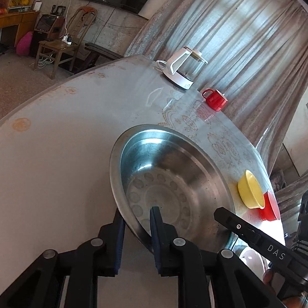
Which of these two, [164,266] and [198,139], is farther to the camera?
[198,139]

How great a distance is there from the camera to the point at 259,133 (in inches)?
62.65

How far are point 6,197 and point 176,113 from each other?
0.40 m

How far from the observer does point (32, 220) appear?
100mm

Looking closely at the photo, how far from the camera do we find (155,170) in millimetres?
212

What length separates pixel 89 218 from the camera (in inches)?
5.34

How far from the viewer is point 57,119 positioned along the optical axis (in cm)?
18.4

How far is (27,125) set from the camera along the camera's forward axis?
151 millimetres

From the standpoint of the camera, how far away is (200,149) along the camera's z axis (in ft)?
0.72

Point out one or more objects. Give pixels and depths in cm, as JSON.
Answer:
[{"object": "round table", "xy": [35, 158], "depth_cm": 13.6}, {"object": "wide steel basin", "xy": [176, 176], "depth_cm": 22.2}]

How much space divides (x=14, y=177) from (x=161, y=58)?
1.91 metres

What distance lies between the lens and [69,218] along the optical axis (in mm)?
124

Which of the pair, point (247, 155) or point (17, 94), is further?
point (17, 94)

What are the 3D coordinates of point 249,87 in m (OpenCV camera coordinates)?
(1.144, -0.814, 1.505)

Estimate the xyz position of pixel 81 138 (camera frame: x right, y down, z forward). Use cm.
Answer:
(-9.4, -2.2, 18.9)

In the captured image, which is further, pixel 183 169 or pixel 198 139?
pixel 198 139

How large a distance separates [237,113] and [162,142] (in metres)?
1.85

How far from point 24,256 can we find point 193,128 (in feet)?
1.41
